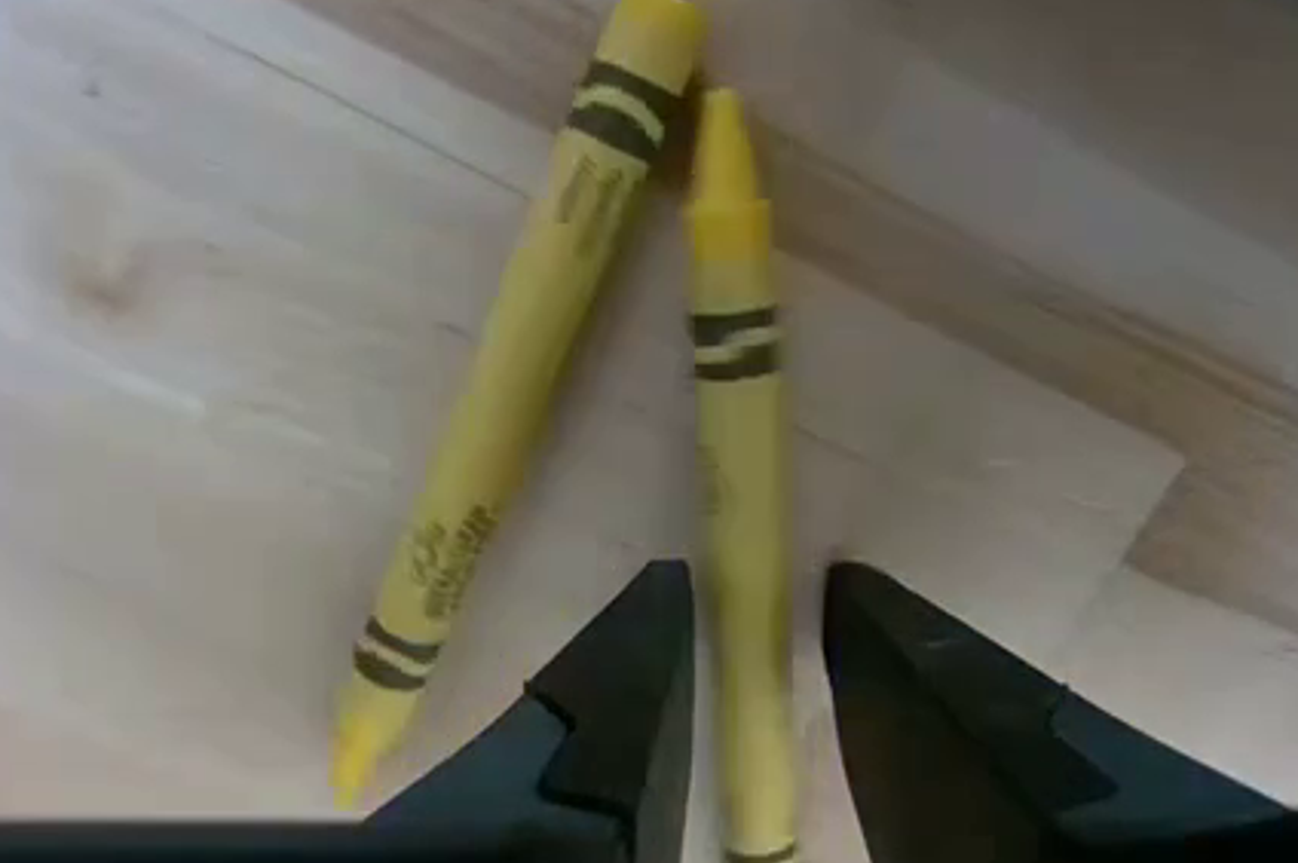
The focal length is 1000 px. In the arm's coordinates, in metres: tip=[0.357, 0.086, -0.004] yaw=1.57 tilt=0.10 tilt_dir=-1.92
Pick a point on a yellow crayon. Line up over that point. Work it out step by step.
Yellow crayon: pixel (650, 41)
Going straight down, the gripper lands at: (782, 619)
Offset right in the image ~ -0.014 m
Offset up in the image ~ 0.059 m
Image right, in the arm's axes = (cos(yaw), sin(yaw)) = (cos(1.57), sin(1.57)) = (0.001, 1.000)
Image up, in the arm's axes = (-sin(yaw), cos(yaw)) = (-1.000, 0.001)
Move = offset right * image right + offset up * image up = -0.014 * (0.001, 1.000) + 0.059 * (-1.000, 0.001) = (-0.059, -0.014) m
New position = tip + move = (0.357, 0.086) + (-0.059, -0.014) = (0.298, 0.072) m
Distance to move = sqrt((-0.059)**2 + (-0.014)**2) = 0.061 m
Lined up before moving (within 0.02 m)? 0.061 >= 0.02, so no
